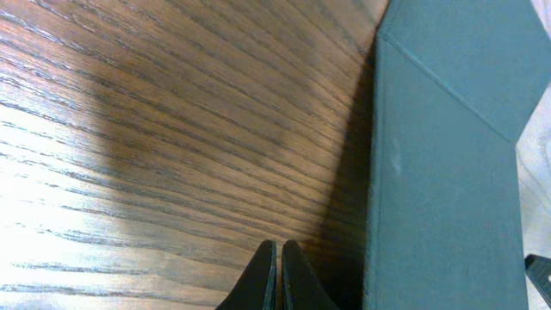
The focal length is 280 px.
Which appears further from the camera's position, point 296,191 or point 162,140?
point 296,191

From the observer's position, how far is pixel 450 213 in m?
0.149

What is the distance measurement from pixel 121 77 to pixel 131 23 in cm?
1.6

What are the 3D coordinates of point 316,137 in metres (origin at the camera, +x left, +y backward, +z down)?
(-0.018, -0.133, -0.008)

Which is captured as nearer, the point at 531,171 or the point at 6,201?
the point at 6,201

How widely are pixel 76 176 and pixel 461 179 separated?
7.37 inches

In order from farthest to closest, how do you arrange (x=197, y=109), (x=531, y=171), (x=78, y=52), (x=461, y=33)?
(x=531, y=171), (x=461, y=33), (x=197, y=109), (x=78, y=52)

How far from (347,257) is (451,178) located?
7.7 centimetres

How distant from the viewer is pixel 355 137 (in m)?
0.145

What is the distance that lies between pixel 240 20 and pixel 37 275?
0.111 metres

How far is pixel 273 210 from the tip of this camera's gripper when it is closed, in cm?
4.0

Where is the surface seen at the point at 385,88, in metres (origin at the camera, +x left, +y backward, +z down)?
(-0.049, -0.126, -0.030)

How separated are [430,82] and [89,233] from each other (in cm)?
17.4

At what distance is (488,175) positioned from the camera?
0.632ft

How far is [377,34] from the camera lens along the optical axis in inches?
5.11

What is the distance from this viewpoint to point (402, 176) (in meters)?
0.124

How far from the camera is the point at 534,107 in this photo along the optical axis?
9.29 inches

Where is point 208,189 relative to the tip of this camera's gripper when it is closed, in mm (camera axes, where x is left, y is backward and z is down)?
(27, -18, -20)

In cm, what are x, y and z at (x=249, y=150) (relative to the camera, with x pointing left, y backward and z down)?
(1.2, -11.7, -0.2)

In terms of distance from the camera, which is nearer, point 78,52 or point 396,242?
point 78,52

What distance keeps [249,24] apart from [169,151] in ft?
0.178

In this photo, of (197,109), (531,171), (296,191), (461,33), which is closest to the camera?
(197,109)

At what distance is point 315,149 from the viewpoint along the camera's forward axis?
13.5 cm

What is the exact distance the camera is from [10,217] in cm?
8.4

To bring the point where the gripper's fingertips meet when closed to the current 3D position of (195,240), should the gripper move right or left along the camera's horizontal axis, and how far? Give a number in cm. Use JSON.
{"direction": "left", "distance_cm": 3.4}

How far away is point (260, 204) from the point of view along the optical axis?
129 millimetres

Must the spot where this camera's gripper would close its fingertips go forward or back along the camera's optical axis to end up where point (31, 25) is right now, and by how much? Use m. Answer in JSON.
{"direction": "back", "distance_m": 0.022}
